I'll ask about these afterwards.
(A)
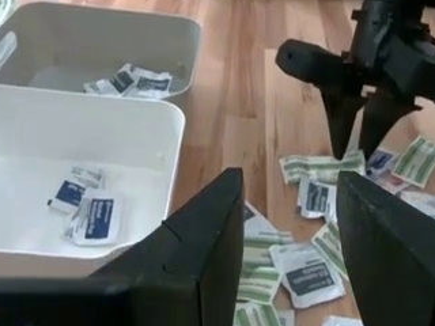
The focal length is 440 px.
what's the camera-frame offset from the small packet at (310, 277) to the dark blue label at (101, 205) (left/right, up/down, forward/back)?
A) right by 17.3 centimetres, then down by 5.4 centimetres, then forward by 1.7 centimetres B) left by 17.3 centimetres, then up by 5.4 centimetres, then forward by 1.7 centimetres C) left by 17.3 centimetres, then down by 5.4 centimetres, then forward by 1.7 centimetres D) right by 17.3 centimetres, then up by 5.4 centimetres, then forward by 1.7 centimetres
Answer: B) left by 17.3 centimetres, then up by 5.4 centimetres, then forward by 1.7 centimetres
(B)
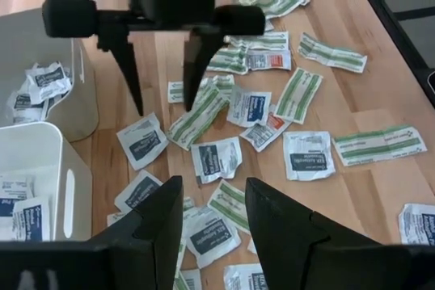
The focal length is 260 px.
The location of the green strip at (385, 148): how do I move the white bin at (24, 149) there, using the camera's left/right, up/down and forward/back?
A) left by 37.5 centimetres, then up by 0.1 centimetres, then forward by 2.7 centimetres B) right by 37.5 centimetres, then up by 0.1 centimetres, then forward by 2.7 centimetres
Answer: B) right by 37.5 centimetres, then up by 0.1 centimetres, then forward by 2.7 centimetres
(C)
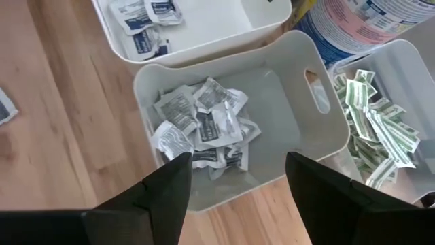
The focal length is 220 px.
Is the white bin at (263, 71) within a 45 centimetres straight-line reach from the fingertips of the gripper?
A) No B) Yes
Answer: B) Yes
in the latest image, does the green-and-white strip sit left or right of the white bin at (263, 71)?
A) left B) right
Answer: B) right
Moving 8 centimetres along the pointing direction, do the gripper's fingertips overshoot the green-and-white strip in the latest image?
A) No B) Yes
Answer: A) No
